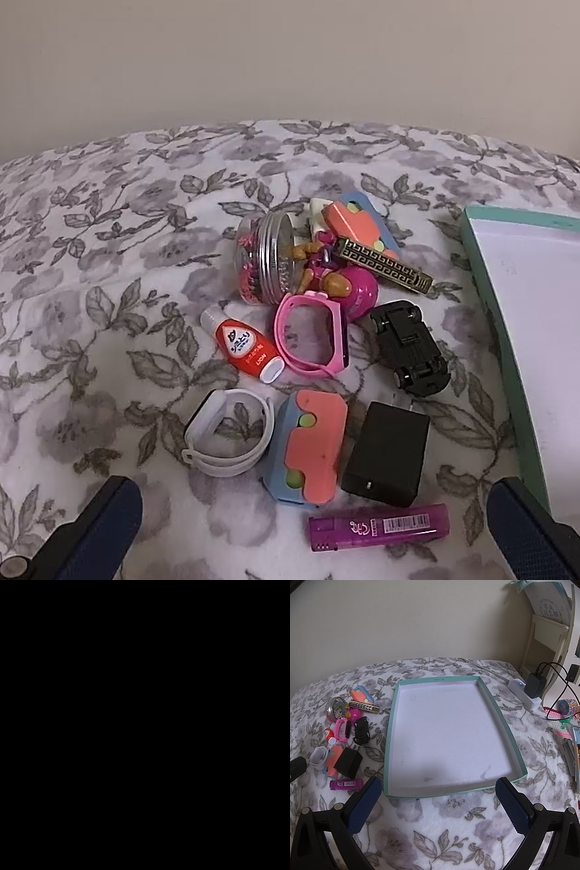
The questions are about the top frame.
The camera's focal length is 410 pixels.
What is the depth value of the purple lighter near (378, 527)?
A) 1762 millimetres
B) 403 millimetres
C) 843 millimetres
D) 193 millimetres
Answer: D)
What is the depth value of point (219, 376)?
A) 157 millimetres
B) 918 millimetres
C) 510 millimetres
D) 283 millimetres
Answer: D)
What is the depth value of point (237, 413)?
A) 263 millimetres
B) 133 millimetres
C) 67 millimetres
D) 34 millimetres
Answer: A)
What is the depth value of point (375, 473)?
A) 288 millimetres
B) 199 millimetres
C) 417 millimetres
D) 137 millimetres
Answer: B)
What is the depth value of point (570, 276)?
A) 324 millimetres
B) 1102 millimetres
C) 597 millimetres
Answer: A)
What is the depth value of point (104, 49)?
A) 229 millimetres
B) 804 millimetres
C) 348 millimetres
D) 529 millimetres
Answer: D)
